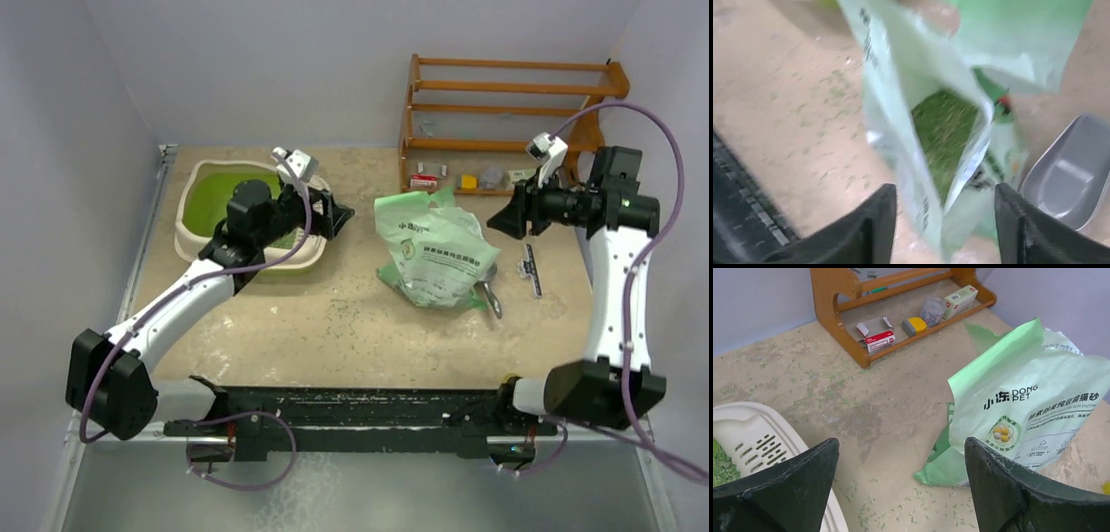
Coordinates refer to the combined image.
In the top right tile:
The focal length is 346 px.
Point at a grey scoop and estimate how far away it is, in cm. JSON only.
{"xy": [1074, 169], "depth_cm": 41.0}
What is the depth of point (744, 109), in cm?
55.3
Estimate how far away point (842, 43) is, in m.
0.52
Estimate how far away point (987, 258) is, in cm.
42.3
